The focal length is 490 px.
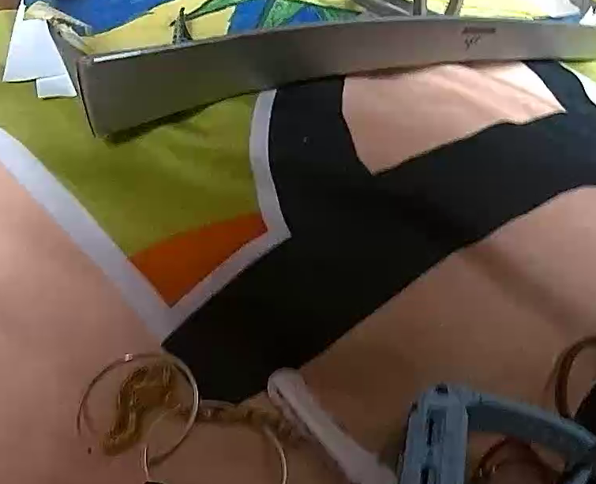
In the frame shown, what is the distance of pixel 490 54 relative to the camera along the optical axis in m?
0.24

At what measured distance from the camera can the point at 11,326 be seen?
5.99 inches

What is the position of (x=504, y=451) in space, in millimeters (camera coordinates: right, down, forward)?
(73, 73, 149)

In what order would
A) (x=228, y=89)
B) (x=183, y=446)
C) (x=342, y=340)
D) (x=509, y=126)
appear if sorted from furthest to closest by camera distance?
(x=509, y=126) → (x=228, y=89) → (x=342, y=340) → (x=183, y=446)

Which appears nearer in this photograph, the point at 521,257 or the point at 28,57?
the point at 521,257

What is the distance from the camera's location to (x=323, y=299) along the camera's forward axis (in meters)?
0.17

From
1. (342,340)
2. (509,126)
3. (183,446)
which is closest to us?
(183,446)

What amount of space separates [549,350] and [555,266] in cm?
3.6

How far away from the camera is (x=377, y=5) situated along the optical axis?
0.747 feet

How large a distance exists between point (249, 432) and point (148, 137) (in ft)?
0.40

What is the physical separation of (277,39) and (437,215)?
0.09 meters

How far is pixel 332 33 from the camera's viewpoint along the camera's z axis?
0.18 meters

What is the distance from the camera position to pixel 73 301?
16.0cm

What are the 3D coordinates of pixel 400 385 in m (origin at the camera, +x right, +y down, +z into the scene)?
(0.036, 0.050, 0.161)

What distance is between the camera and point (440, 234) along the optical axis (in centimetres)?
18.0

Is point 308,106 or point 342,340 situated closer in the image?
point 342,340

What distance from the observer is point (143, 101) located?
0.562ft

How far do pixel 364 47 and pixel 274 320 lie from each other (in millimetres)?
124

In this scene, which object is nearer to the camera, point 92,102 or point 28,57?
point 92,102

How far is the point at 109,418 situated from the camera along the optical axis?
5.73 inches

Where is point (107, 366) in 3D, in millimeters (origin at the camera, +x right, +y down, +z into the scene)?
(-67, 40, 155)

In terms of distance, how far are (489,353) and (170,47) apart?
16.0 centimetres

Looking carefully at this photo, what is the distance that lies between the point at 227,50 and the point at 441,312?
126 mm
